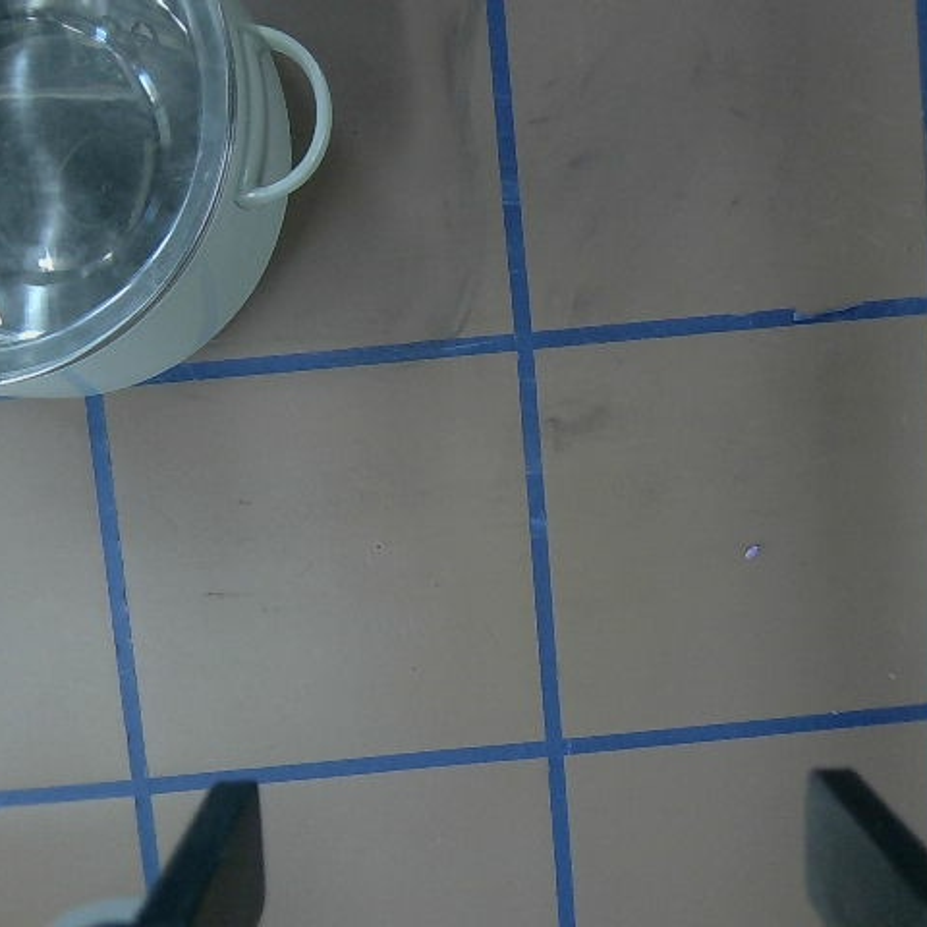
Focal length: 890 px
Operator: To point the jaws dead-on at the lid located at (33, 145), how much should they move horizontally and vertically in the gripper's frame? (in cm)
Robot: Left: 21.9 cm, then up: 18.6 cm.
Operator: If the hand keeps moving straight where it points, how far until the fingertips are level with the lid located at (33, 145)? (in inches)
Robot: 11.4 in.
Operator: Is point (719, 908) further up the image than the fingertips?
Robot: No.
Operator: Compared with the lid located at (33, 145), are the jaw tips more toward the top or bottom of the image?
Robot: Bottom.
